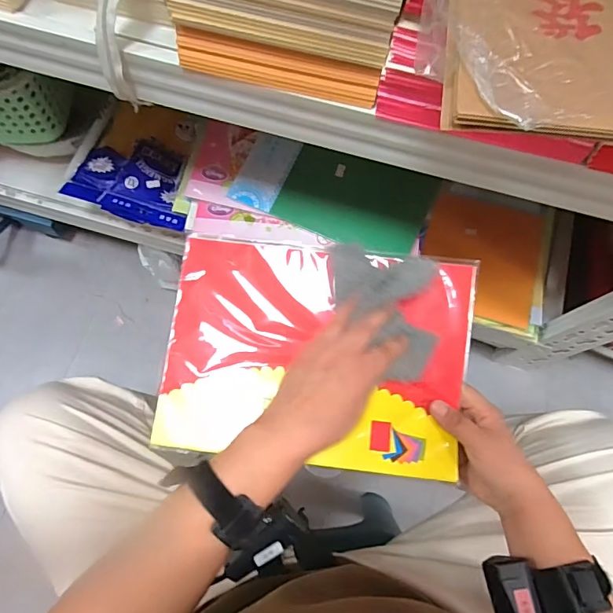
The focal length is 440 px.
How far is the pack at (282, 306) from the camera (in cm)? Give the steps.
Edge pixels: (167, 340), (467, 368)
True size ≈ 30.3 cm
Size in the image = sqrt((467 - 167)^2 + (368 - 340)^2) = 301 px
Distance from the camera = focal length * true size / size in the image = 440 * 30.3 / 301 = 44.3 cm
